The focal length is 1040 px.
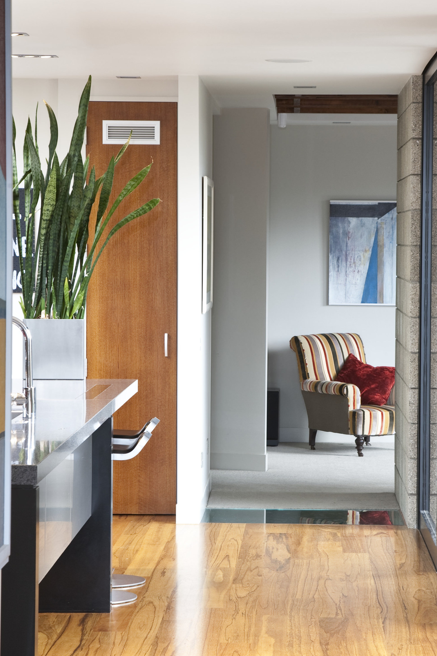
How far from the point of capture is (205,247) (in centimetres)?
631

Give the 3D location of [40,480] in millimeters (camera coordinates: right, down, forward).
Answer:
(-512, 439, 3031)

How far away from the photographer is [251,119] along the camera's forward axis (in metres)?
7.40

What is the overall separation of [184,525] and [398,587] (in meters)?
1.63

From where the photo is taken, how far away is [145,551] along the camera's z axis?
551 cm

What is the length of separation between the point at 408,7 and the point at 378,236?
5.32 meters

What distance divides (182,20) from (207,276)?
2.40 meters

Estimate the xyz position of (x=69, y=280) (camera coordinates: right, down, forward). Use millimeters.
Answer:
(-625, -201, 4401)

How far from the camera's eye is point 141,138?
6306 mm

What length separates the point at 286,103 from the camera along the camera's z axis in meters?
7.23

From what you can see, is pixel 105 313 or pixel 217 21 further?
pixel 105 313

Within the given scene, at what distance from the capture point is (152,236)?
6.29 m

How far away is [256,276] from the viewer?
754 cm

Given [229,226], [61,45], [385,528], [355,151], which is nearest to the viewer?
[61,45]

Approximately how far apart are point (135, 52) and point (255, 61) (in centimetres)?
65

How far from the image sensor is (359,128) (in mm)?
9181

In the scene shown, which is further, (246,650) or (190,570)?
(190,570)

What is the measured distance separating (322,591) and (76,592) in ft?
3.69

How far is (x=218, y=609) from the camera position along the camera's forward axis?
4.52 m

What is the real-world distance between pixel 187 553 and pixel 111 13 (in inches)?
109

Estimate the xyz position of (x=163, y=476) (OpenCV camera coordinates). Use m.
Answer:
(-0.34, 0.90, 6.36)

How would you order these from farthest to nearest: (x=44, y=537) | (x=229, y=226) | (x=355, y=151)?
(x=355, y=151) → (x=229, y=226) → (x=44, y=537)

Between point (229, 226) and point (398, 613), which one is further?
point (229, 226)
